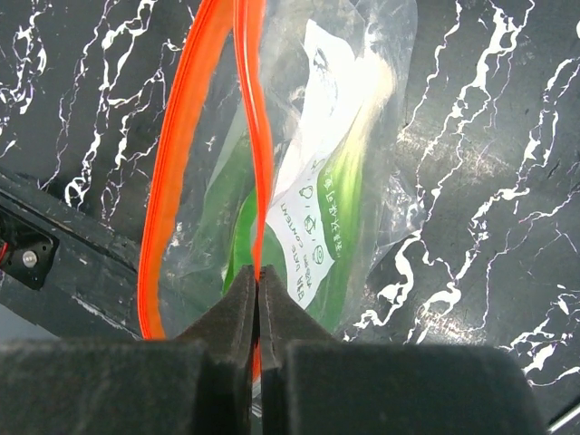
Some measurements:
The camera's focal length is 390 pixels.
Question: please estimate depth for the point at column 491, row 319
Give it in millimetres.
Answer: ~348 millimetres.

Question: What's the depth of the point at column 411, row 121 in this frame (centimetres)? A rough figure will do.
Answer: ~35 centimetres.

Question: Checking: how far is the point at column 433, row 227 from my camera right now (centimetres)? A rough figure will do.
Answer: ~35 centimetres.

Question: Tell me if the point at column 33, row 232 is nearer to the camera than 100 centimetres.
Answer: Yes.

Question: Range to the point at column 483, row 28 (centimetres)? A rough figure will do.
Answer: ~33 centimetres.

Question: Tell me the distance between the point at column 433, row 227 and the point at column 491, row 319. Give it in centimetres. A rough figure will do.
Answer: ~9 centimetres.

